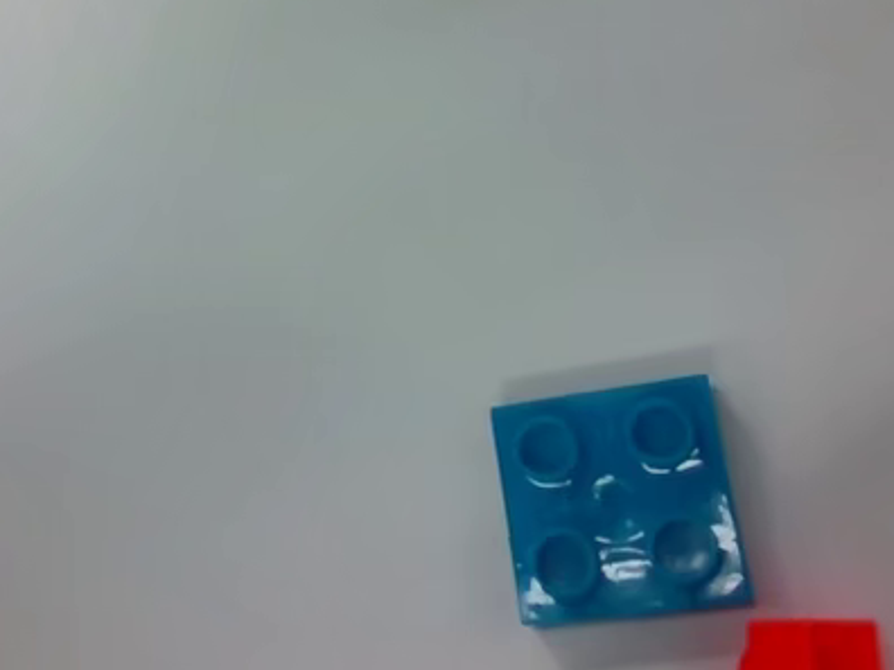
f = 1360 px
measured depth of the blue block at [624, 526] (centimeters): 18.9
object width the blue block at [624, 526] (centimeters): 3.0
